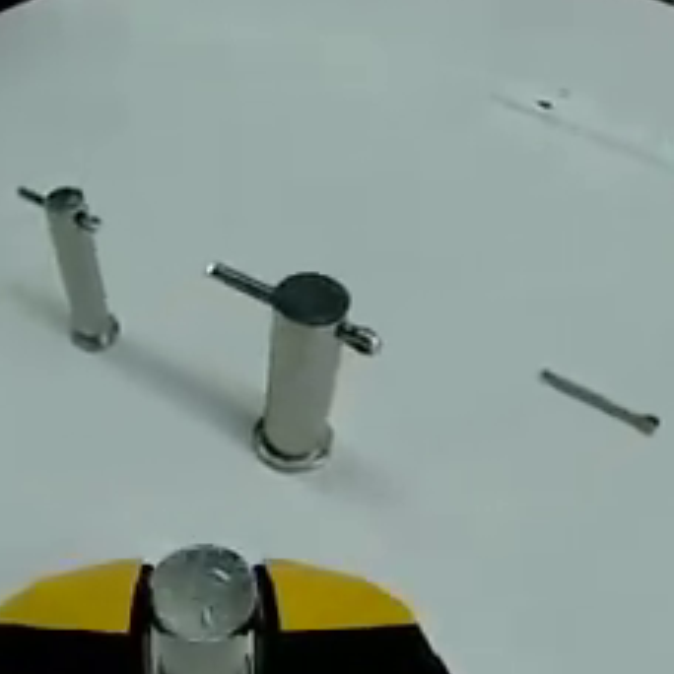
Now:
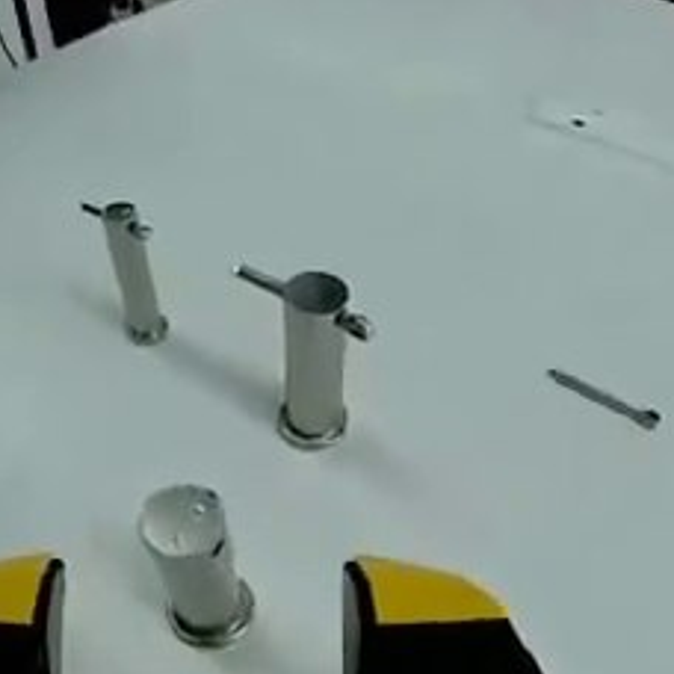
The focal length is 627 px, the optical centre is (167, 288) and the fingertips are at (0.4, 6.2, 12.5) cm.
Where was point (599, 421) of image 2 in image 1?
[596, 428]
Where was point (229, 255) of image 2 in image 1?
[193, 253]
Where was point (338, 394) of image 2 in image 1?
[326, 410]
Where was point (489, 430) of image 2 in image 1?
[484, 441]
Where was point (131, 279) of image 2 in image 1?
[77, 276]
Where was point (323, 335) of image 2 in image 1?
[317, 347]
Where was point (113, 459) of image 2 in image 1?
[64, 488]
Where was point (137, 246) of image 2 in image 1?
[84, 239]
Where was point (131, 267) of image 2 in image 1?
[77, 263]
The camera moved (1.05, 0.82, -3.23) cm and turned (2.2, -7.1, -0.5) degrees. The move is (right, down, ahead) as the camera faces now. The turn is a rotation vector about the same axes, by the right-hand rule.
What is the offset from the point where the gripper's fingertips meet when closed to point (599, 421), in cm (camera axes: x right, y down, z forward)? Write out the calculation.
Match in image 1: (596, 428)
Lens distortion: significant, but it mostly cancels in the depth
Corrected for the turn = (596, 428) rotated by (-2.2, 7.1, 0.5) degrees = (725, 474)
Shift in x = 725 - 599 = 126 px
Pixels from centre = 725 - 167 = 558 px
Depth = (focal length · move right - pixels from centre · move ahead) / shift = (627 · 1.05 - 558 · (-3.23)) / 126 = (658.35 - (-1802.34)) / 126 = 2460.69 / 126 = 19.5 cm
Right of the camera ≈ 16.6 cm
Down from the camera ≈ 5.1 cm
Offset = (right, down, depth) - fingertips = (16.6, 5.1, 19.5) - (0.4, 6.2, 12.5) = (16.2, -1.1, 7.0) cm
Is that point where the fingertips would close? no
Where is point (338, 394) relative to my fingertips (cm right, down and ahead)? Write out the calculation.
Match in image 1: (326, 410)
Lens distortion: small
Corrected for the turn = (326, 410) rotated by (-2.2, 7.1, 0.5) degrees = (412, 443)
Shift in x = 412 - 338 = 74 px
Pixels from centre = 412 - 167 = 245 px
Depth = (focal length · move right - pixels from centre · move ahead) / shift = (627 · 1.05 - 245 · (-3.23)) / 74 = (658.35 - (-791.35)) / 74 = 1449.7 / 74 = 19.6 cm
Right of the camera ≈ 5.6 cm
Down from the camera ≈ 3.5 cm
Offset = (right, down, depth) - fingertips = (5.6, 3.5, 19.6) - (0.4, 6.2, 12.5) = (5.2, -2.7, 7.1) cm
Is that point where the fingertips would close? no
